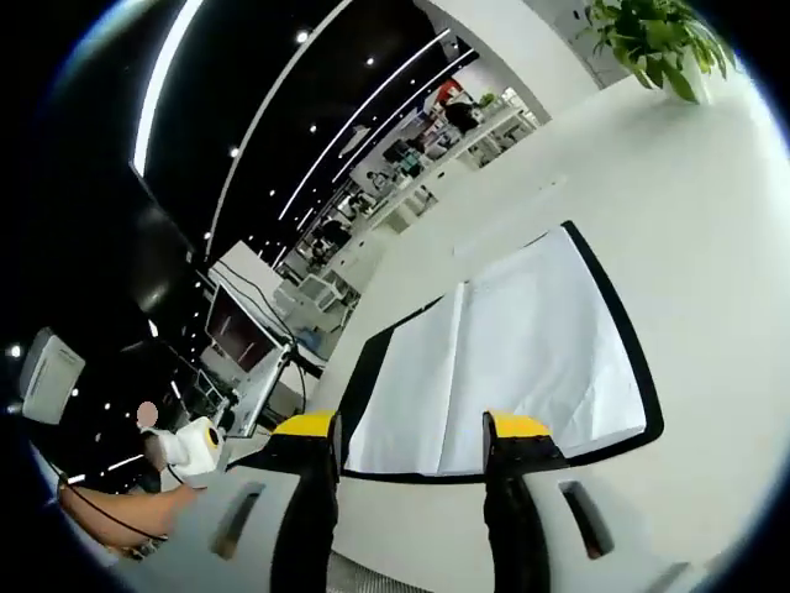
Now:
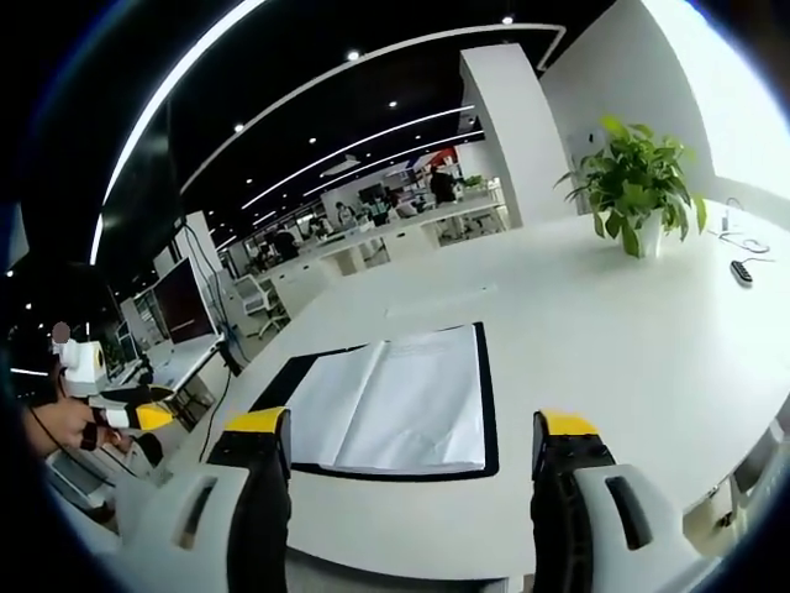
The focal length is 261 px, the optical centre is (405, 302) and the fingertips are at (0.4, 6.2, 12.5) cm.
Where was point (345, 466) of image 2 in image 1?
[453, 468]
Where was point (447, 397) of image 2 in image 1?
[568, 330]
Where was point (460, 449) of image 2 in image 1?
[611, 411]
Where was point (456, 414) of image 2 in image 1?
[590, 355]
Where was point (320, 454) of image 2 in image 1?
[419, 457]
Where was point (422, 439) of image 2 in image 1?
[552, 407]
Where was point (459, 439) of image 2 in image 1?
[606, 395]
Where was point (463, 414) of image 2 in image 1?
[601, 352]
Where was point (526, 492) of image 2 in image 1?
[705, 450]
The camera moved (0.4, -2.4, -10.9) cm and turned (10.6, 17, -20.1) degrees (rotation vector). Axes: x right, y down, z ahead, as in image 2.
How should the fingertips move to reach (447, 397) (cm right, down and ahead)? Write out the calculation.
In image 1: (568, 330)
Lens distortion: too large to triangulate
Depth by eye ≈ 33.5 cm
Right of the camera ≈ 5.7 cm
Down from the camera ≈ 12.9 cm
Offset = (right, down, depth) − fingertips = (5.7, 12.9, 33.5) − (0.4, 6.2, 12.5) = (5.3, 6.7, 21.0) cm
Between the fingers? no
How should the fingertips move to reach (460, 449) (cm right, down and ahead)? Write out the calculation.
In image 1: (611, 411)
Lens distortion: too large to triangulate
Depth by eye ≈ 24.6 cm
Right of the camera ≈ 5.9 cm
Down from the camera ≈ 15.9 cm
Offset = (right, down, depth) − fingertips = (5.9, 15.9, 24.6) − (0.4, 6.2, 12.5) = (5.5, 9.7, 12.1) cm
Between the fingers? no
